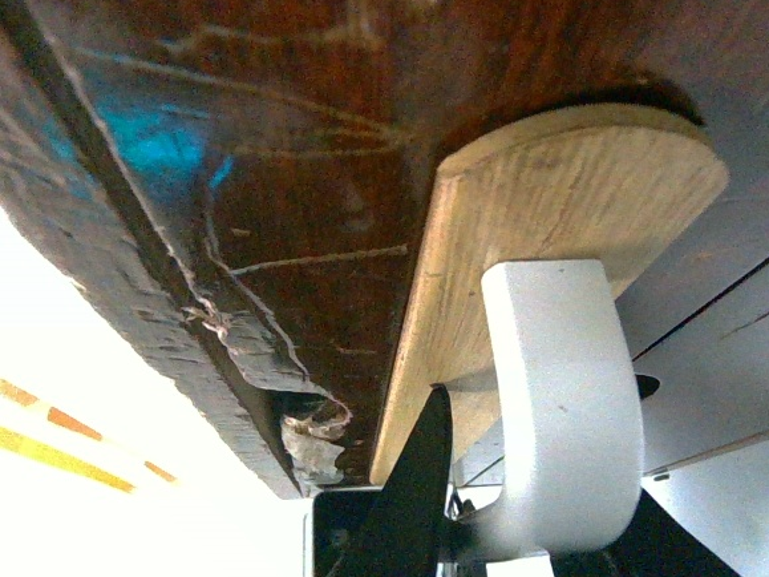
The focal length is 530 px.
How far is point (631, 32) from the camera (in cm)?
4.0
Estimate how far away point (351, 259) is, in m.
0.065
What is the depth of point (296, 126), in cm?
4.6
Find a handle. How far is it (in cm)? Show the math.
Location: (558, 402)
Edge pixels: (549, 552), (570, 261)
Size in the image = √((570 - 549)² + (552 - 261)²) = 292 px
Real size ≈ 3.3 cm
Distance from the camera = focal length × real size / size in the image = 530 × 3.3 / 292 = 6.0 cm
